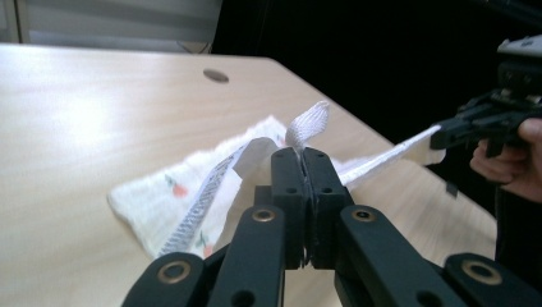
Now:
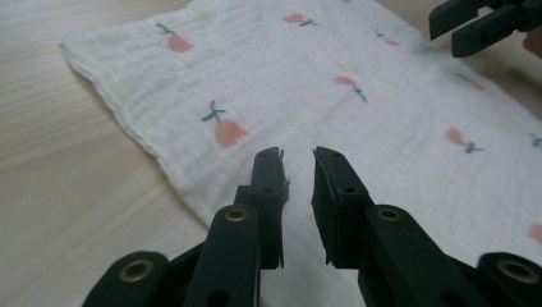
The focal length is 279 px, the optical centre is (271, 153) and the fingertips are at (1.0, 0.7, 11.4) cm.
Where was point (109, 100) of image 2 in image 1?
[139, 236]
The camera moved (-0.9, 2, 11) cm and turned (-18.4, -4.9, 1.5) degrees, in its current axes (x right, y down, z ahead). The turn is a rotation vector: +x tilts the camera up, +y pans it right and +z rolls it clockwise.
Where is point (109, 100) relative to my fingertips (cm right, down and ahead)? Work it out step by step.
Same point in image 1: (139, 236)
Lens distortion: small
With the camera's turn undone = (139, 236) rotated by (18.4, 4.9, -1.5) degrees = (173, 146)
Parallax in x = 173 - 109 = 64 px
Pixels from centre = 173 - 271 = -98 px
Depth = (focal length * move right - pixels from centre * move ahead) / parallax = (279 * (-0.9) - (-98) * 11) / 64 = (-251.1 - (-1078)) / 64 = 826.9 / 64 = 12.9 cm
Right of the camera = (x - centre x) * depth / focal length = (109 - 271) * 12.9 / 279 = -7.5 cm
Down from the camera = (y - centre y) * depth / focal length = (100 - 153) * 12.9 / 279 = -2.5 cm
From the fingertips = (right, down, depth) - fingertips = (-7.5, -2.5, 12.9) - (1.0, 0.7, 11.4) = (-8.5, -3.2, 1.5) cm
If I closed now, would that point be between the fingertips? no
